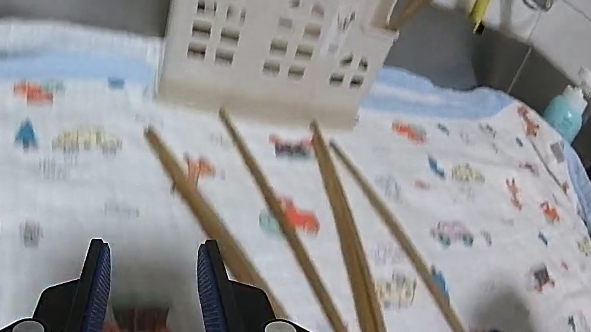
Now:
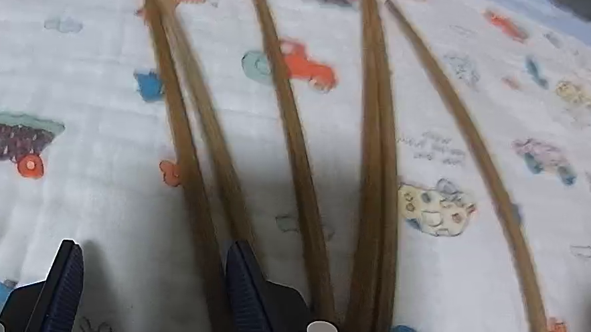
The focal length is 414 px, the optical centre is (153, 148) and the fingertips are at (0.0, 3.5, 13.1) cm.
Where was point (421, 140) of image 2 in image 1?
[376, 252]
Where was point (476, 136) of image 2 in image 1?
[404, 237]
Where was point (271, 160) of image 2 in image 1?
[302, 294]
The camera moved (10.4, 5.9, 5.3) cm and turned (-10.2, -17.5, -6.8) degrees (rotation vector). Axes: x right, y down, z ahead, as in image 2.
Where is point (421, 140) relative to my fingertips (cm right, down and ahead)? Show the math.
Same point in image 1: (376, 252)
Lens distortion: too large to triangulate
Estimated depth ≈ 15.7 cm
Right of the camera ≈ 12.0 cm
Down from the camera ≈ -0.3 cm
From the fingertips = (right, down, depth) - fingertips = (12.0, -0.3, 15.7) - (0.0, 3.5, 13.1) = (12.0, -3.8, 2.6) cm
Would closing now pinch that exact spot? no
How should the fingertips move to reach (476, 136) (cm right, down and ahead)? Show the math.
Same point in image 1: (404, 237)
Lens distortion: noticeable, but triangulation still works here
Without the rotation = (404, 237) rotated by (10.2, 17.5, 6.8) degrees = (597, 220)
Disparity in x = 597 - 476 = 121 px
Pixels from centre = 597 - 153 = 444 px
Depth = (focal length × move right - pixels from centre × move ahead) / disparity = (414 × 10.4 - 444 × 5.3) / 121 = (4305.6 - 2353.2) / 121 = 1952.4 / 121 = 16.1 cm
Right of the camera ≈ 16.3 cm
Down from the camera ≈ -0.6 cm
From the fingertips = (right, down, depth) - fingertips = (16.3, -0.6, 16.1) - (0.0, 3.5, 13.1) = (16.3, -4.1, 3.0) cm
Would closing now pinch that exact spot? no
